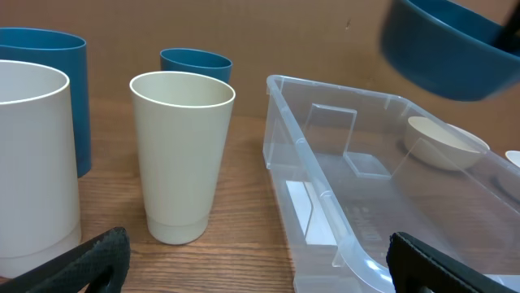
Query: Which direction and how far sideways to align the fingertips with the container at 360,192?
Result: 16.4 centimetres to the right
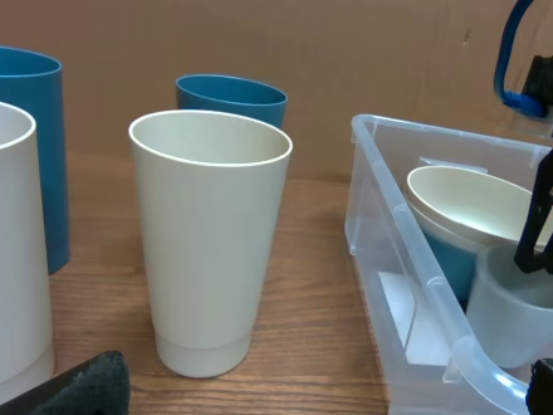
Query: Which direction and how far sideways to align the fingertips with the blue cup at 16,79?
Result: 20.2 centimetres to the left
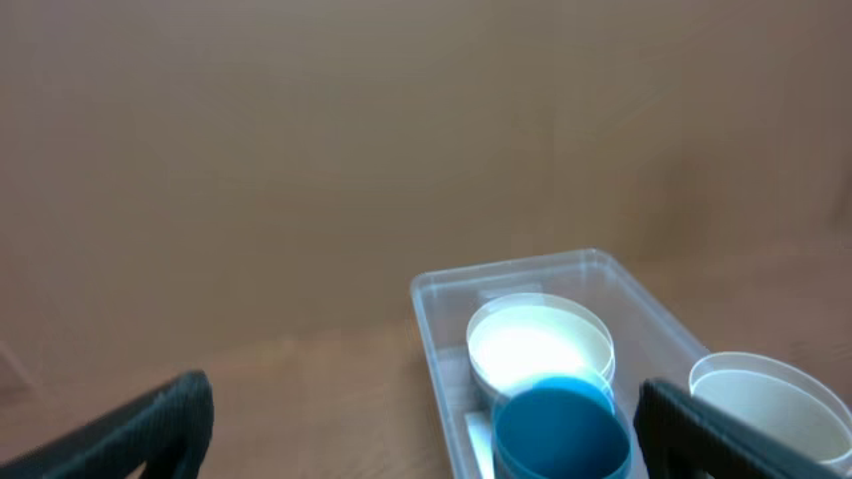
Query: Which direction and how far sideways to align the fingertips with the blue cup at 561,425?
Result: 10.3 centimetres to the right
